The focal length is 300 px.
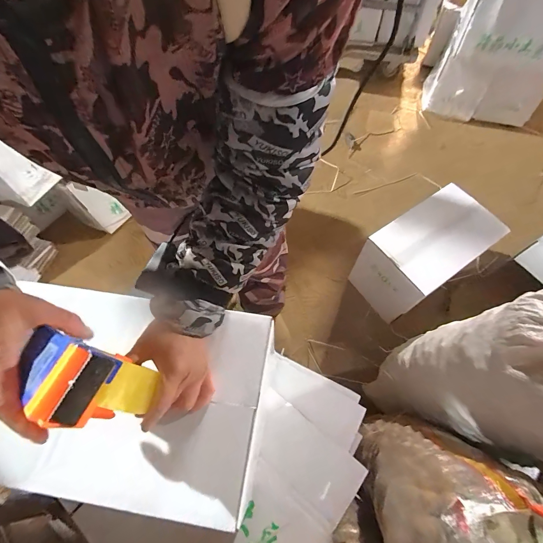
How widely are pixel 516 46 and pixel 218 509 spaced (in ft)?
6.11

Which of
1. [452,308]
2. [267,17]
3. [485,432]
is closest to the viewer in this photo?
[267,17]

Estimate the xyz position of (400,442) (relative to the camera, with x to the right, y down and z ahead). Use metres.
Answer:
(0.277, 0.367, 0.644)

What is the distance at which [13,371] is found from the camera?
0.25 metres

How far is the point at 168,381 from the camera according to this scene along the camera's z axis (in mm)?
321

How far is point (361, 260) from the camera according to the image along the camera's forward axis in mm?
1047

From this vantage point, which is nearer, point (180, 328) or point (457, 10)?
point (180, 328)

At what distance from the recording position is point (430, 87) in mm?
1602

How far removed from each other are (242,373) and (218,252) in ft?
0.55

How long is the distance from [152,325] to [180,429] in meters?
0.13

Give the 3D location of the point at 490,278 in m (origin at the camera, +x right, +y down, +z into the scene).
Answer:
(0.752, 0.023, 1.028)

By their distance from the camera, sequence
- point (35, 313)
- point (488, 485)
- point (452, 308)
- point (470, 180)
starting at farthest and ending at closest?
1. point (470, 180)
2. point (452, 308)
3. point (488, 485)
4. point (35, 313)

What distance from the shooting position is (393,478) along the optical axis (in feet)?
1.76

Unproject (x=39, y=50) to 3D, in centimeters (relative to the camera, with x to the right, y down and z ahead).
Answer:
(-12.4, -11.8, 16.0)

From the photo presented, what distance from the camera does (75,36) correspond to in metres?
0.16

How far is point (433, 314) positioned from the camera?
3.777 feet

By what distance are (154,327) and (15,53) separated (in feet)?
0.87

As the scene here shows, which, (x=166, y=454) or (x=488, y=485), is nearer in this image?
(x=166, y=454)

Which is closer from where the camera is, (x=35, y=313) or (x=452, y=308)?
(x=35, y=313)

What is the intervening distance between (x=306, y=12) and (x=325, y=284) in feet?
3.41

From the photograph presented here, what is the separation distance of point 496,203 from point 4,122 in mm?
1628

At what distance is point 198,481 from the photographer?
33.7cm

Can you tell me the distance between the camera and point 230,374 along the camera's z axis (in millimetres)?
396
